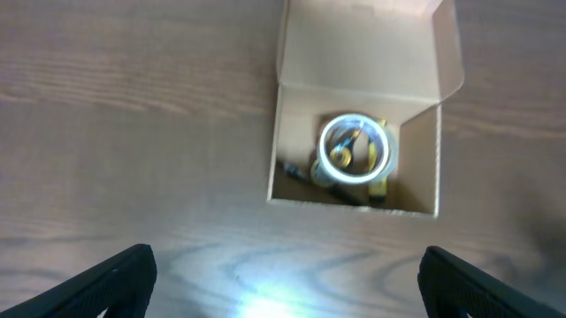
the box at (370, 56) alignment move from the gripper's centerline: Right: 101mm, up: 32mm.
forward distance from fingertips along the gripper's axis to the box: 290mm.
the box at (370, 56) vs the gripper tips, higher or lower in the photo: Higher.
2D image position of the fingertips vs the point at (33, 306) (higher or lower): Higher.
